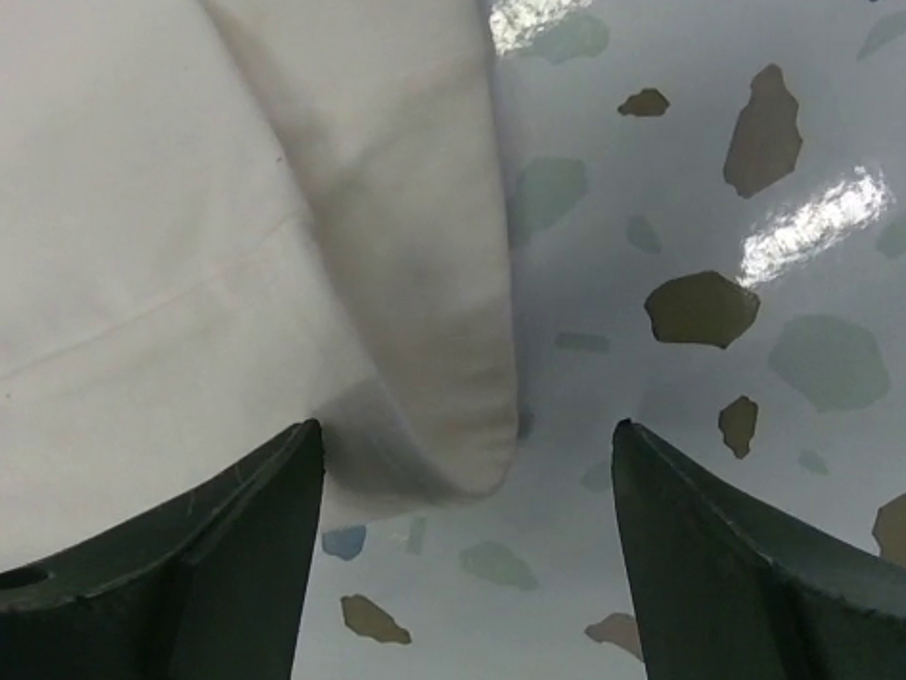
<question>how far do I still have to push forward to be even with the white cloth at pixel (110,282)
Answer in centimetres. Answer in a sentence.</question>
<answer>Along the gripper's pointing direction, the white cloth at pixel (110,282) lies ahead of the fingertips by 3.4 cm.</answer>
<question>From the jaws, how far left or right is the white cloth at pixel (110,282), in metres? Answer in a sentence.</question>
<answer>Measured sideways from the fingers, the position of the white cloth at pixel (110,282) is 0.078 m to the left.</answer>
